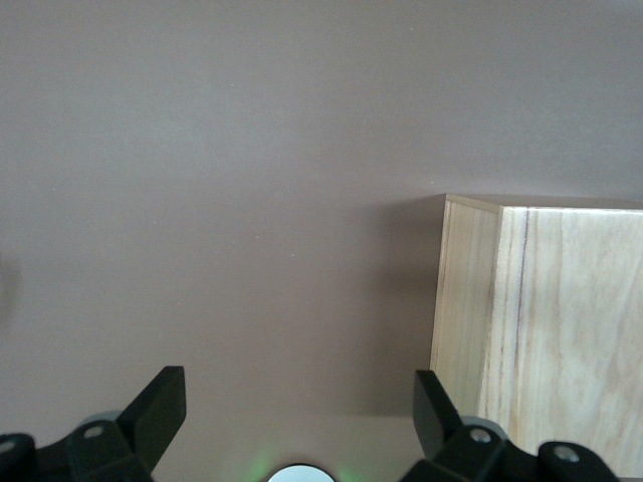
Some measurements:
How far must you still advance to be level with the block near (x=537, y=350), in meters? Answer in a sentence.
Looking down the gripper's axis, the fingertips are behind the block near (x=537, y=350) by 0.292 meters.
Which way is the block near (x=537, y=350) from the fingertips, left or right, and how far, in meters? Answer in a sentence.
The left/right gap between the gripper fingers and the block near (x=537, y=350) measures 0.264 meters right.
